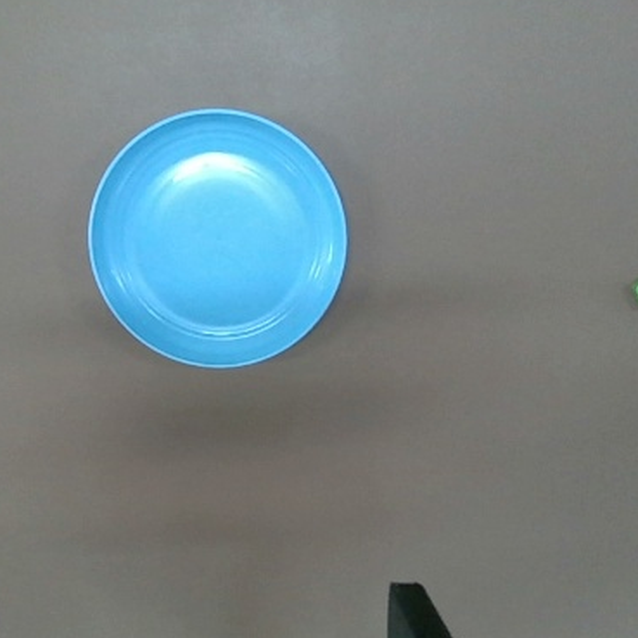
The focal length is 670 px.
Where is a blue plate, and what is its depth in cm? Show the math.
Location: (216, 229)
Endpoints: (126, 146), (308, 329)
Apparent span = sqrt((308 - 126)**2 + (329 - 146)**2) = 258 px
Real span ~ 19.6 cm
Distance from the camera = focal length * real span / apparent span = 670 * 19.6 / 258 = 50.9 cm
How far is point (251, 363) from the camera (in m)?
0.56
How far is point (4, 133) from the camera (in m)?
0.52
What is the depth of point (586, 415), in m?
0.56
